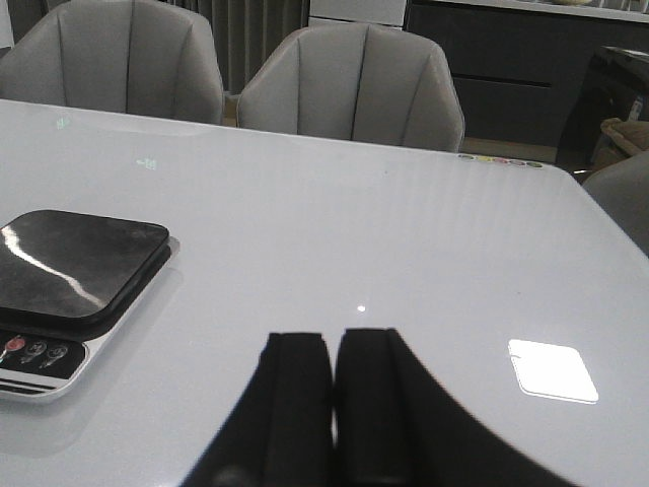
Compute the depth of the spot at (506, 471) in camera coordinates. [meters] 0.069 meters
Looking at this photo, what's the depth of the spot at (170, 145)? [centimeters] 77.8 centimeters
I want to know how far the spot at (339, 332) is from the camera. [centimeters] 41.1 centimeters
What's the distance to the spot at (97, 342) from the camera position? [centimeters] 34.0 centimeters
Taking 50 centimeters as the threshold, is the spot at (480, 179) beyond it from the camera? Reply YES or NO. YES
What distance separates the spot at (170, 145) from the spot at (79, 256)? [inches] 16.0 inches
